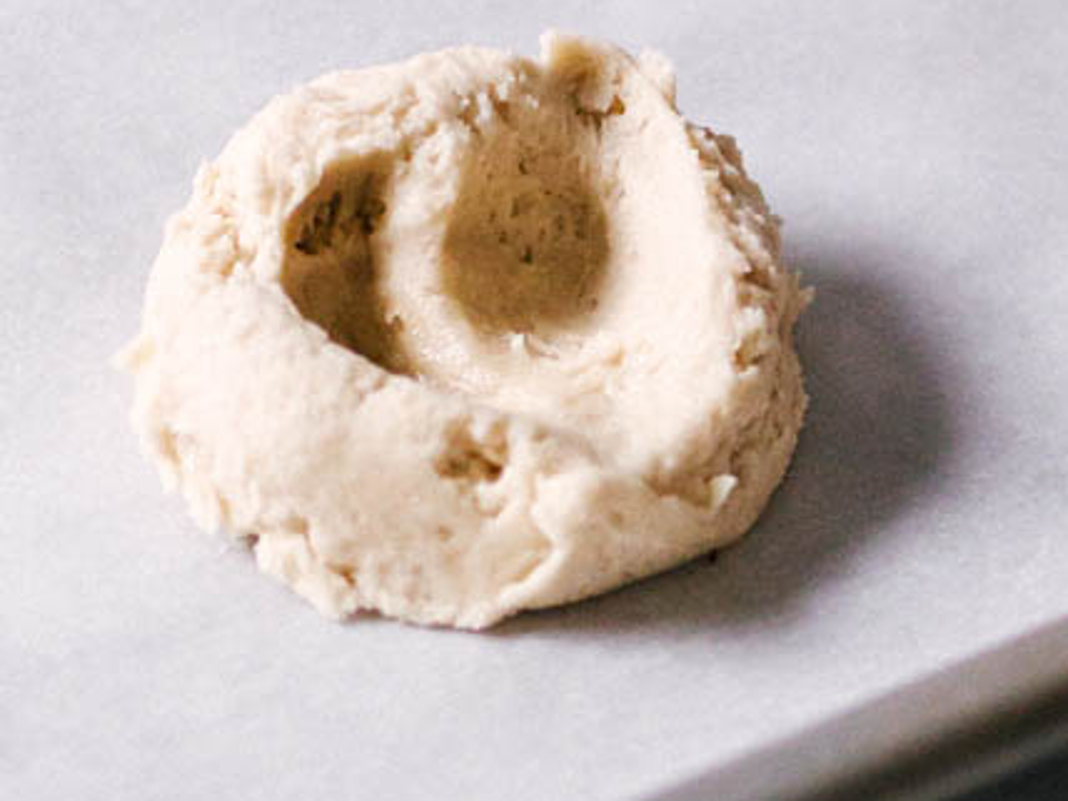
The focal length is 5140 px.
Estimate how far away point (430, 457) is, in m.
0.372
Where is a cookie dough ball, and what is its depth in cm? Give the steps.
Pixel: (472, 335)
Opposite edges: (135, 370), (802, 305)
Span in the image = √((802 − 135)² + (370 − 305)²) = 670 px
Physical span ≈ 5.0 cm
Distance = focal length × physical span / span in the image = 5140 × 5.0 / 670 = 38.4 cm
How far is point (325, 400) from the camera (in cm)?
37.4
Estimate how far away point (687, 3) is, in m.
0.421
